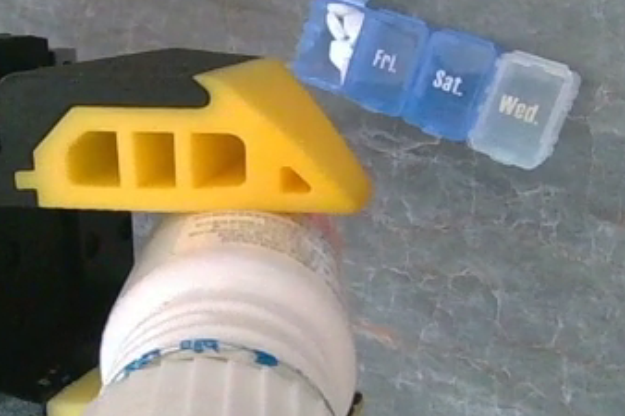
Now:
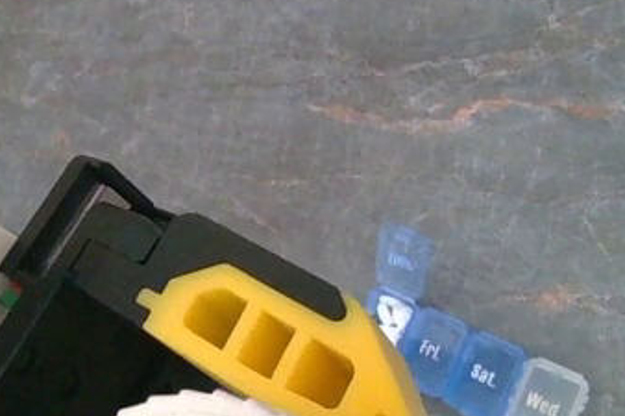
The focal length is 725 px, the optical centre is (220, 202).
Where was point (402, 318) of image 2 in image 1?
[354, 28]
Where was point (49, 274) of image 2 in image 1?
moved
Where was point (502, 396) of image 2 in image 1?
[470, 105]
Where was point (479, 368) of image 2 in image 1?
[443, 75]
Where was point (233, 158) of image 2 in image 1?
out of view
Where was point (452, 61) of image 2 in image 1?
out of view
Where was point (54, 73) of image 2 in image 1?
out of view
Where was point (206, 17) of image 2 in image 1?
out of view
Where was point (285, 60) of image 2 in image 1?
out of view
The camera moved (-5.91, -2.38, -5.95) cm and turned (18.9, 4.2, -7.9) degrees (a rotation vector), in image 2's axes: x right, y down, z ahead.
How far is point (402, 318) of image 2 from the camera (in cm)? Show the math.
Same point in image 1: (354, 28)
Lens distortion: small
With the camera's turn undone = (354, 28) rotated by (-18.9, -4.2, 7.9) degrees = (303, 286)
Disparity in x = 303 - 402 = -99 px
Pixels from centre = 303 - 220 = 83 px
Depth = (focal length * move right - pixels from centre * move ahead) / disparity = (725 * (-5.91) - 83 * (-5.95)) / (-99) = (-4284.75 - (-493.85)) / (-99) = -3790.9 / (-99) = 38.3 cm
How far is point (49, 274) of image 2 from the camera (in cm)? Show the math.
Same point in image 1: it moved, so can't triangulate
Depth by eye ~ 15.3 cm
